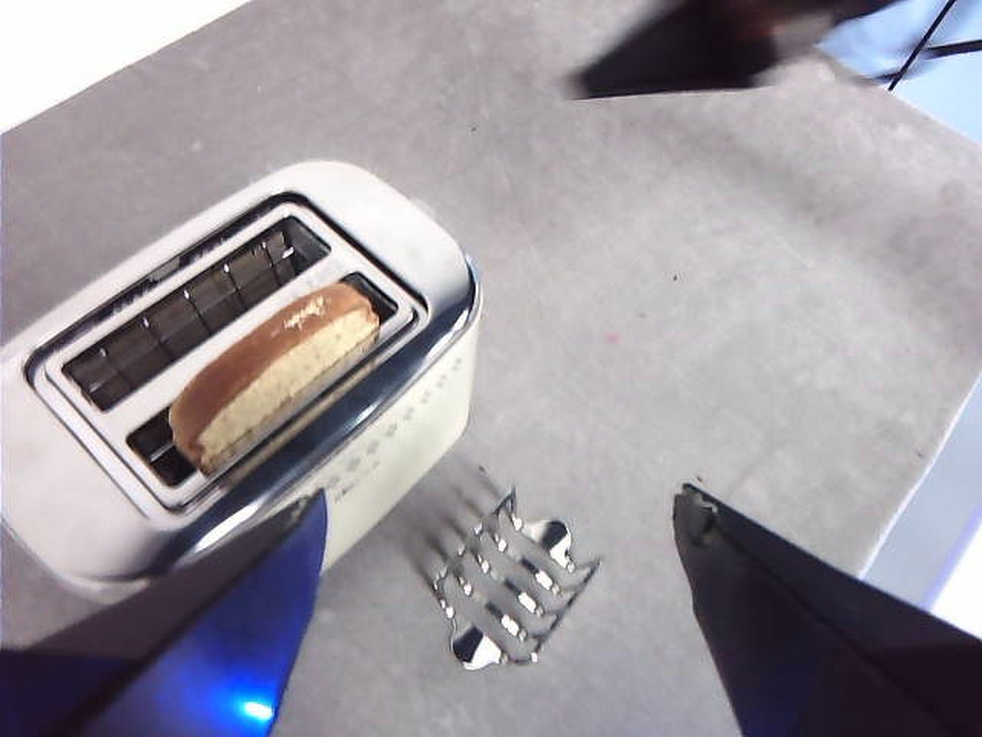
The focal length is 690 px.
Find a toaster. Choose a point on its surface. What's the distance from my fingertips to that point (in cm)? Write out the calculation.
Where the fingertips would meet: pixel (502, 510), depth ~ 13.3 cm
Toaster: pixel (108, 502), depth ~ 31.0 cm
Forward = object depth - fingertip depth = 31.0 - 13.3 = 17.7 cm
Right of the fingertips ~ -17.5 cm
Down from the fingertips ~ 3.2 cm
Distance = sqrt(forward**2 + right**2 + down**2) = sqrt(17.7**2 + (-17.5)**2 + 3.2**2) = 25.1 cm
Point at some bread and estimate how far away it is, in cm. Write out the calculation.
Position in the image: (240, 392)
Edges: (176, 446), (363, 297)
Apparent size = sqrt((363 - 176)**2 + (446 - 297)**2) = 239 px
Real size ~ 10.2 cm
Distance from the camera = focal length * real size / apparent size = 690 * 10.2 / 239 = 29.4 cm
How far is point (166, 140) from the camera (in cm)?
63.8
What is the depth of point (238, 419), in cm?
30.0
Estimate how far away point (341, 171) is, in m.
0.414
